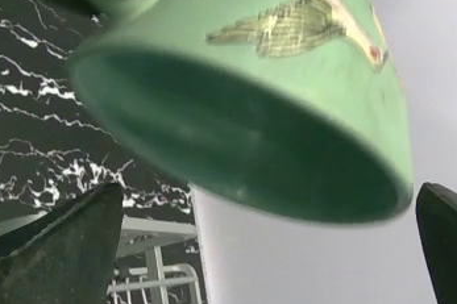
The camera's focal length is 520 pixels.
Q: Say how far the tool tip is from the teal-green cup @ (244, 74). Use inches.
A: approx. 2.3 inches
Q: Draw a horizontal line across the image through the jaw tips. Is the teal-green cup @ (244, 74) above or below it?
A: above
